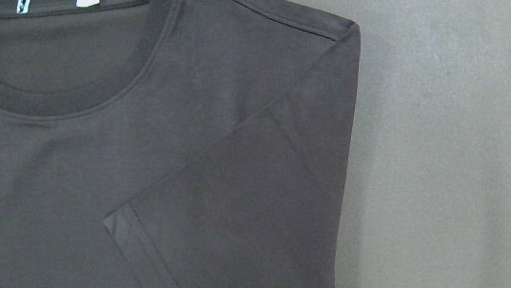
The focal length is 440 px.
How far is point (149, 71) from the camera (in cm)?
31.0
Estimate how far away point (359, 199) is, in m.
0.282
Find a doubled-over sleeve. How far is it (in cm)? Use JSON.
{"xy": [227, 243], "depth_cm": 29.2}
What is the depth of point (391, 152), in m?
0.280
